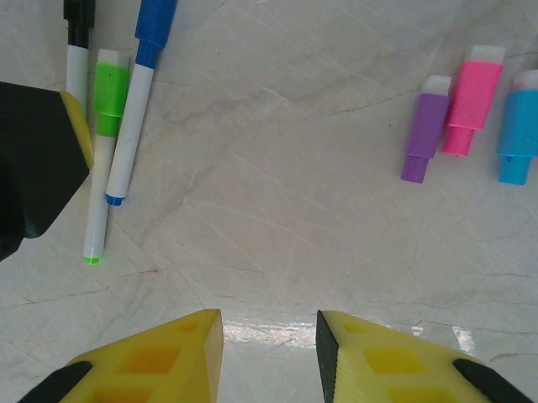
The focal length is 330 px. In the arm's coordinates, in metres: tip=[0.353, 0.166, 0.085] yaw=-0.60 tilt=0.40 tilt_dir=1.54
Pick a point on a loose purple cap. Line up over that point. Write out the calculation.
Loose purple cap: pixel (424, 130)
Spot straight below the gripper: (302, 255)
Gap right in the image ≈ 0.050 m
Gap up in the image ≈ 0.057 m
Image right, in the arm's axes = (cos(yaw), sin(yaw)) = (cos(-0.60), sin(-0.60)) = (0.825, -0.565)
Image up, in the arm's axes = (-sin(yaw), cos(yaw)) = (0.565, 0.825)
Move = gap right × image right + gap up × image up = 0.050 × (0.825, -0.565) + 0.057 × (0.565, 0.825) = (0.073, 0.019) m
New position = tip + move = (0.353, 0.166) + (0.073, 0.019) = (0.426, 0.185) m
Length of the move = √(0.073² + 0.019²) = 0.075 m
Already lined up (within 0.02 m)? 0.075 ≥ 0.02, so no
